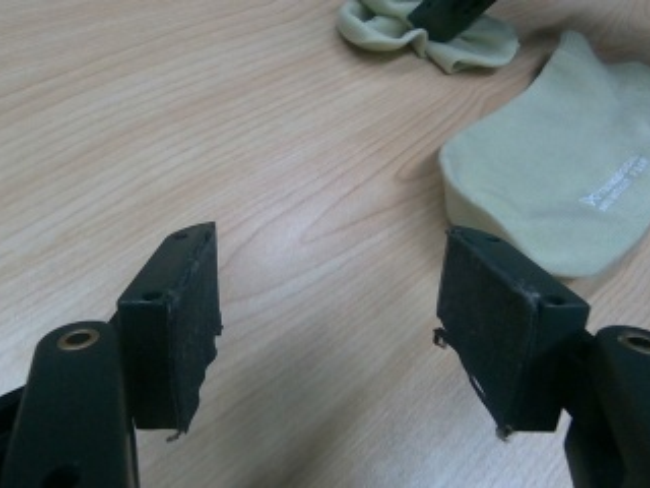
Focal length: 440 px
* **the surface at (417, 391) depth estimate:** 12.8 cm
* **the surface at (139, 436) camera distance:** 10.6 cm
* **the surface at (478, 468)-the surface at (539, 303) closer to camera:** the surface at (539, 303)
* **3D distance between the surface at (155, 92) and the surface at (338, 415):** 14.4 cm
